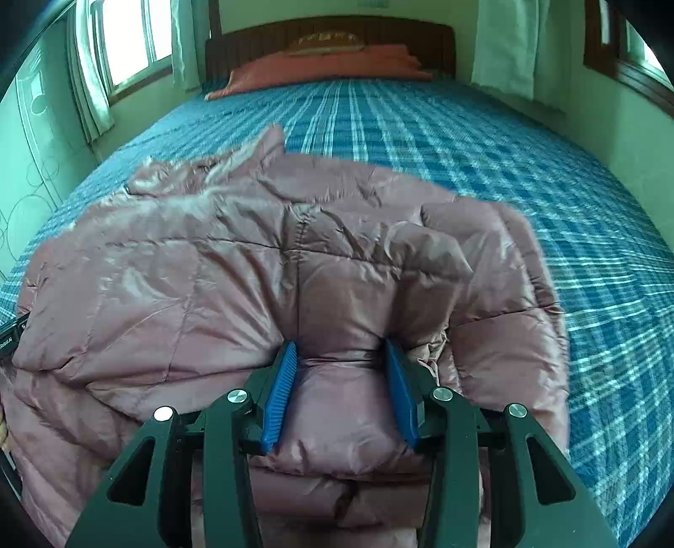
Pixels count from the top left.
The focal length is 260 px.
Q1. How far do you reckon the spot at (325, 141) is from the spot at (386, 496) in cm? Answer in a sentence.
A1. In the real scene, the spot at (325, 141) and the spot at (386, 496) are separated by 36.1 cm, point to point.

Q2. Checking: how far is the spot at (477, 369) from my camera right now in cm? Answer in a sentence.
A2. The distance from the camera to the spot at (477, 369) is 10.6 cm.

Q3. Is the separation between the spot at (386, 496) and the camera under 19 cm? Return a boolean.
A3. true

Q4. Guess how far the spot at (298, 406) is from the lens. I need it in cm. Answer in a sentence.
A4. The distance from the camera to the spot at (298, 406) is 9.9 cm.

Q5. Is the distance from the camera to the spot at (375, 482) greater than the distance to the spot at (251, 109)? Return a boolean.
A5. false

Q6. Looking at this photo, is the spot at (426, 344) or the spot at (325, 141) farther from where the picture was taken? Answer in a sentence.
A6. Measured from the camera, the farther of the spot at (426, 344) and the spot at (325, 141) is the spot at (325, 141).

